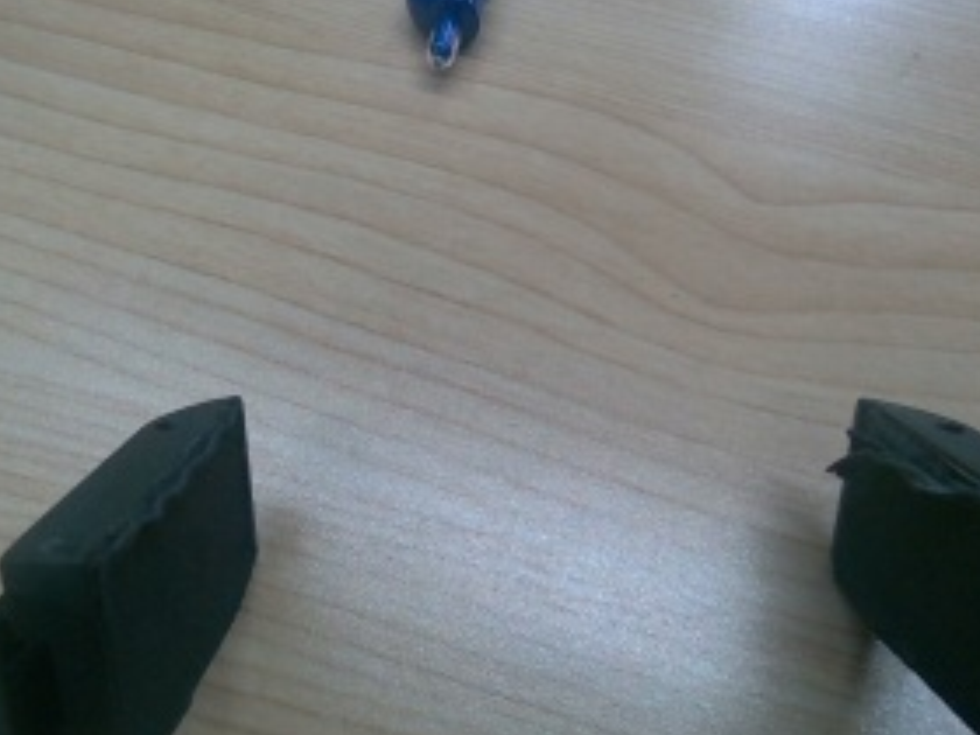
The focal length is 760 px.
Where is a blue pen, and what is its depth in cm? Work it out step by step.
Position in the image: (435, 22)
Endpoints: (414, 24), (477, 24)
Size in pixels = 477 - 414 = 63 px
True size ≈ 1.3 cm
Distance = focal length * true size / size in pixels = 760 * 1.3 / 63 = 15.7 cm
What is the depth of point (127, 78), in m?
0.149
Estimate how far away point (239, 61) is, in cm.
15.2
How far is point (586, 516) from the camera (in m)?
0.107
